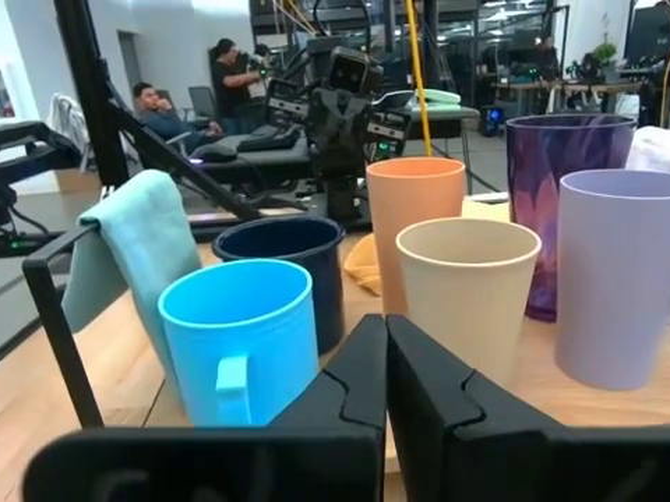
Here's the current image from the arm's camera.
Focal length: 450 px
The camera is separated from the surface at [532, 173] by 0.327 m.
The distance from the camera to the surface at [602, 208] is 0.248 m.
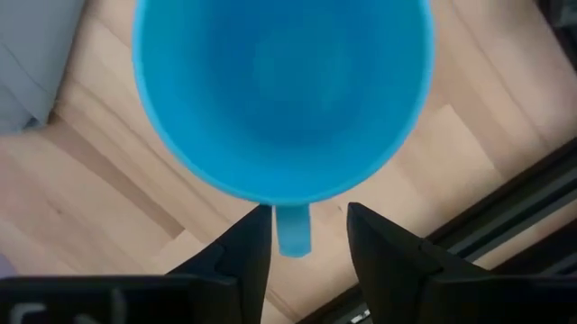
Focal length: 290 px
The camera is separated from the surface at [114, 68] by 0.175 m.
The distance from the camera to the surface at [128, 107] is 0.183 m.
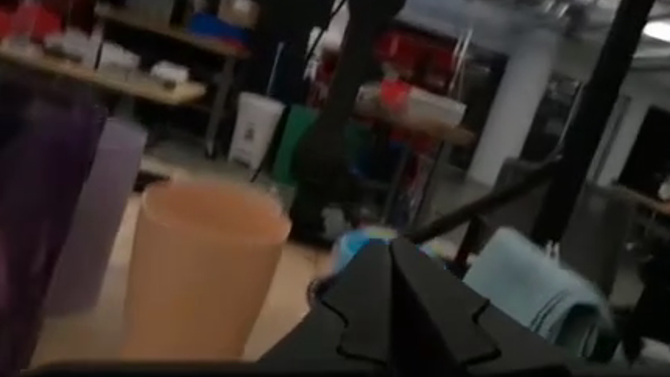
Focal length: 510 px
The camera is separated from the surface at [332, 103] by 0.736 m.
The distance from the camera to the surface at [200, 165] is 4.884 m.
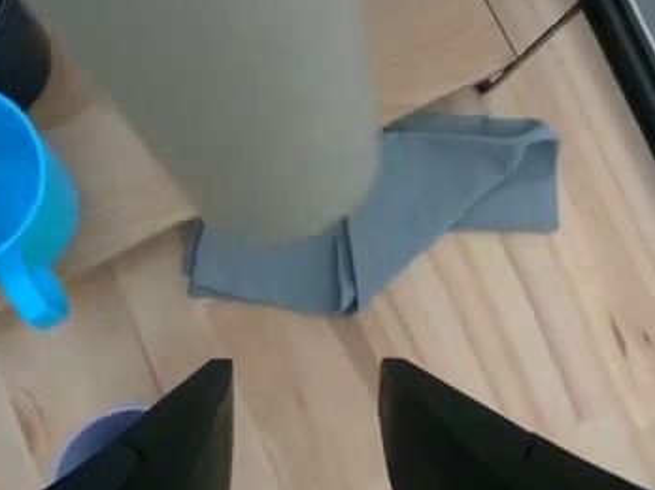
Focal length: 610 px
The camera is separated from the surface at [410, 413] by 0.092 m.
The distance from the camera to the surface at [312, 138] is 0.156 m.
